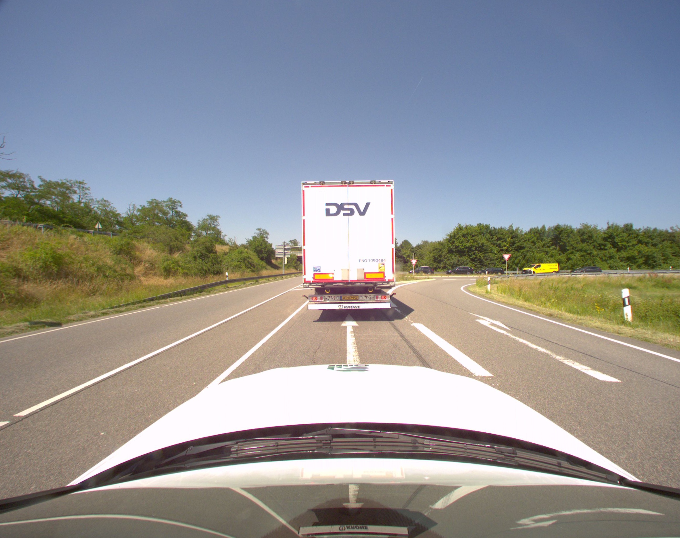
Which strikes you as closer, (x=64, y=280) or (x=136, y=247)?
(x=64, y=280)

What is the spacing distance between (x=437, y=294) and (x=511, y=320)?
7506 millimetres

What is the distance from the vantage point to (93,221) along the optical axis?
34838 millimetres

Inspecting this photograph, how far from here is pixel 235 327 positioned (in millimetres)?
6653

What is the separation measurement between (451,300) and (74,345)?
1260 cm

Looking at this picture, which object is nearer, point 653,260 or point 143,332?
point 143,332

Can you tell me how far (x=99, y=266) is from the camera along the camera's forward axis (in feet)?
50.8

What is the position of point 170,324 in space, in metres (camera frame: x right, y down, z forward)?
(-5.04, 1.61, 7.36)

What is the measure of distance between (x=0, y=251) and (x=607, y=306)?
2825 centimetres

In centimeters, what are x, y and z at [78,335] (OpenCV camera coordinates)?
(-646, 163, 616)

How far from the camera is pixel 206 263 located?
27708 mm

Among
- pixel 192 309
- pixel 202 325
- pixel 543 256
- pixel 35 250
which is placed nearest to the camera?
pixel 202 325

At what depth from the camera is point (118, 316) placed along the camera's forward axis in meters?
8.73

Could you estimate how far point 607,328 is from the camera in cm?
634

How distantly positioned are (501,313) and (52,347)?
11.6 metres

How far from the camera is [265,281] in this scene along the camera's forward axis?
97.7 ft

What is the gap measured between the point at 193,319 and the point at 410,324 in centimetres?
674

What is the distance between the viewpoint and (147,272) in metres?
21.2

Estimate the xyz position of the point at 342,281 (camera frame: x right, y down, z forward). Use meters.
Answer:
(-0.05, 0.38, 7.06)

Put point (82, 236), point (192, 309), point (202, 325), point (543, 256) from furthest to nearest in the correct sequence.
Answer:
1. point (543, 256)
2. point (82, 236)
3. point (192, 309)
4. point (202, 325)

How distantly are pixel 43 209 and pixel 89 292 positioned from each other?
73.5ft

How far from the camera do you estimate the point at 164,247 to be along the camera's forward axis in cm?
2620

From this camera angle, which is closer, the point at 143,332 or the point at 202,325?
the point at 143,332
